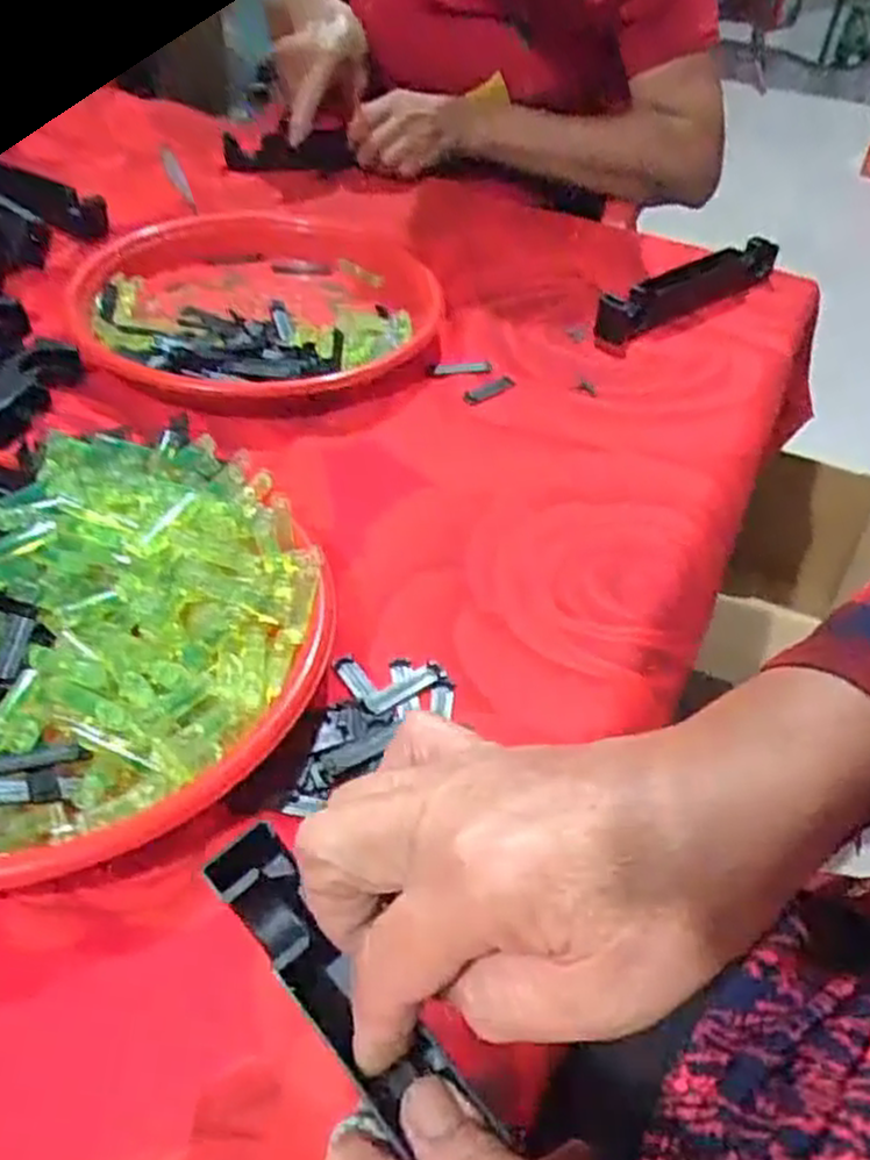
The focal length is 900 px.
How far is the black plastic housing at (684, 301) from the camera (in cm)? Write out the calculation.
Edge pixels: (593, 333), (774, 244)
True size ~ 15.9 cm
Size in the image = sqrt((774 - 593)**2 + (333 - 244)**2) = 202 px
Distance from the camera = focal length * true size / size in the image = 900 * 15.9 / 202 = 70.8 cm
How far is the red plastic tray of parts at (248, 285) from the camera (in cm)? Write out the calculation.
Edge pixels: (67, 315), (445, 315)
True size ~ 25.7 cm
Size in the image = 445 - 67 = 378 px
Distance from the camera = focal length * true size / size in the image = 900 * 25.7 / 378 = 61.2 cm
